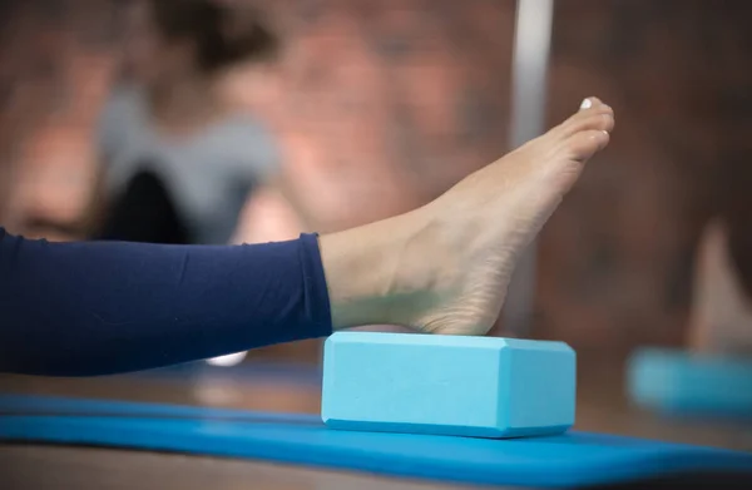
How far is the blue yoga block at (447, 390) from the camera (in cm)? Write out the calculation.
Endpoints: (322, 380), (576, 390)
Actual size ~ 17.8 cm
Size in pixels = sqrt((576 - 322)**2 + (390 - 380)**2) = 254 px
Focal length ~ 1710 px
Depth = focal length * actual size / size in pixels = 1710 * 17.8 / 254 = 119.8 cm
